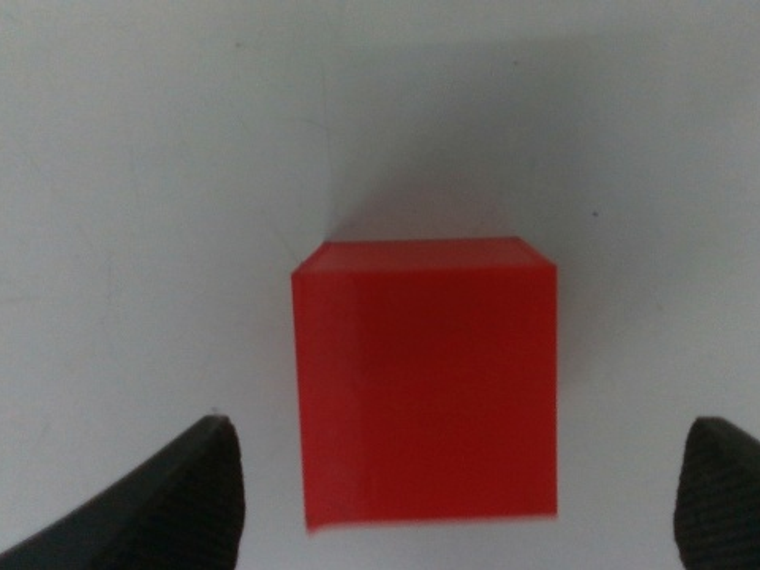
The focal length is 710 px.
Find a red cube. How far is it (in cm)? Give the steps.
Location: (428, 380)
Edge pixels: (299, 388), (556, 373)
Size in the image = sqrt((556 - 299)^2 + (388 - 373)^2) = 257 px
Real size: about 4.7 cm
Distance = focal length * real size / size in the image = 710 * 4.7 / 257 = 13.0 cm
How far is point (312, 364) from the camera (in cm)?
12.9
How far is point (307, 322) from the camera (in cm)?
12.8
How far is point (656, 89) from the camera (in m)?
0.17
